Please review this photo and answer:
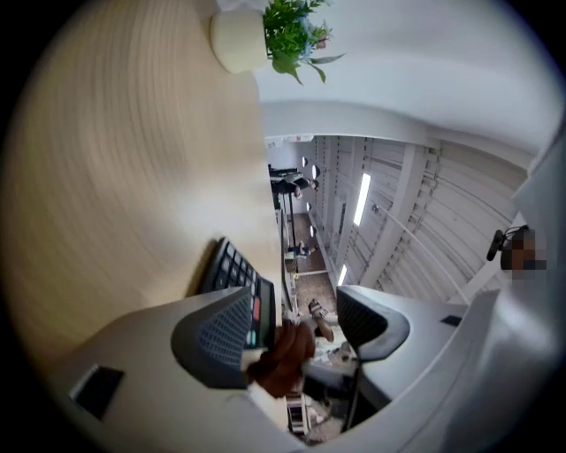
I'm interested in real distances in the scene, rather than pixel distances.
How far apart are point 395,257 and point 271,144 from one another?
3208mm

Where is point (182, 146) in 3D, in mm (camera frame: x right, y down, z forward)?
(-100, -69, 90)

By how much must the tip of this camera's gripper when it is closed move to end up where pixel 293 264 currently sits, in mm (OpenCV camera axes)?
(-5, 387, 1260)

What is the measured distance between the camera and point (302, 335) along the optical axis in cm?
16.7

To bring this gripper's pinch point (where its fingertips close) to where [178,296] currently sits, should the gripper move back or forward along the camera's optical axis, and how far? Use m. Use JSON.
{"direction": "back", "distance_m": 0.033}

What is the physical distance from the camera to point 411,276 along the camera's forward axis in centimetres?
191.1

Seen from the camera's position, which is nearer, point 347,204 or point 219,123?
point 219,123

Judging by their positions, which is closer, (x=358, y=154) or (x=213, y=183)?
(x=213, y=183)

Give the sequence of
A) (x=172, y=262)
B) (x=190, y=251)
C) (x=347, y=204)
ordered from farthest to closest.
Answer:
(x=347, y=204) > (x=190, y=251) > (x=172, y=262)

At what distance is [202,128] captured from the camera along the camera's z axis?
0.116 meters

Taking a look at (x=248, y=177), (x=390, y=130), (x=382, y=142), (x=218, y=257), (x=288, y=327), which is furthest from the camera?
(x=382, y=142)

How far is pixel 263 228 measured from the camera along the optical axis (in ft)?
1.508

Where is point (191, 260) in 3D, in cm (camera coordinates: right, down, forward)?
(-9.2, 3.4, 10.1)

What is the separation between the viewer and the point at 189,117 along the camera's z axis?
0.301 ft

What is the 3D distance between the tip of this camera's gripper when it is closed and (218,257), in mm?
97

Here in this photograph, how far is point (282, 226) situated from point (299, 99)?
1.294m

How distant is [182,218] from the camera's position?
95 millimetres

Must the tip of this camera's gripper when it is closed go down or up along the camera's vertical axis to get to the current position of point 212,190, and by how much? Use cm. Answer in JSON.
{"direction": "up", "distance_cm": 9.3}

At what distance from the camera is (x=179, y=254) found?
88 millimetres

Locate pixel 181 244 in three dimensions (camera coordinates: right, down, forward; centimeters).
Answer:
(-9.3, 1.8, 9.1)

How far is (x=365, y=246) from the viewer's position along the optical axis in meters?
3.477

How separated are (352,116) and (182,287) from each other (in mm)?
1421

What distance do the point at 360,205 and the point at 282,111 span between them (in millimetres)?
2456

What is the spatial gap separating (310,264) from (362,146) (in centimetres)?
404.0

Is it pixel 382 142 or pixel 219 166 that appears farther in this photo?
pixel 382 142

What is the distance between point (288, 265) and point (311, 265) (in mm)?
3544

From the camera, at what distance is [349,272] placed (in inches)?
168.05
